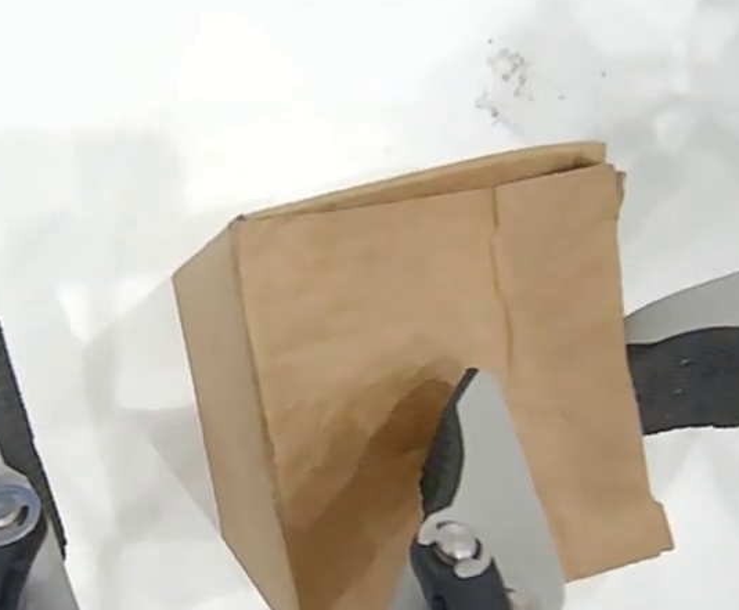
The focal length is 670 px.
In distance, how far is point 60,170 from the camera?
0.565ft

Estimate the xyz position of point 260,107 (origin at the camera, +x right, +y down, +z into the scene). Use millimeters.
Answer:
(-31, -57, 197)

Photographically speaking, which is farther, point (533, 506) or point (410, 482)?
point (410, 482)

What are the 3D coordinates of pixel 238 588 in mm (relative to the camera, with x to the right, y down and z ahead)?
(-37, 84, 185)

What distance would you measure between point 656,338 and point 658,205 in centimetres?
12.4

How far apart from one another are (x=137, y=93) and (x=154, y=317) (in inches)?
2.47

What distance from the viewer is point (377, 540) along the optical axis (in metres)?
0.12

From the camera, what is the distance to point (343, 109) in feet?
0.68

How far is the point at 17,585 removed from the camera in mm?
69

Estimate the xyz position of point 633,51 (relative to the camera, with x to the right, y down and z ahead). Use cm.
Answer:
(8.7, -8.4, 25.3)

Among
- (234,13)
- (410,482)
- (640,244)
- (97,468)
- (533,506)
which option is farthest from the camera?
(640,244)

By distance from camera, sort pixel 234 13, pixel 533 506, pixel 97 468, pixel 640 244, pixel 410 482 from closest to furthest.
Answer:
1. pixel 533 506
2. pixel 410 482
3. pixel 97 468
4. pixel 234 13
5. pixel 640 244

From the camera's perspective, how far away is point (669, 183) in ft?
0.84

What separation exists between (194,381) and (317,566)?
0.249 ft

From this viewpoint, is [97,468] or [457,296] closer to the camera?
[457,296]

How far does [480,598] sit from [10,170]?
0.513 feet

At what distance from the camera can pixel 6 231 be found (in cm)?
16.5

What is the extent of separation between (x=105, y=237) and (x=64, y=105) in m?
0.04

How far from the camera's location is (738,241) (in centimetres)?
26.8

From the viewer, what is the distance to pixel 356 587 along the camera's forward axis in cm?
11.9

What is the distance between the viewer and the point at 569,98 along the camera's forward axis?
0.24 meters

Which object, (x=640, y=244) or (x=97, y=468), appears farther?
(x=640, y=244)

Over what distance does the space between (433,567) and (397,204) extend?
0.07 meters
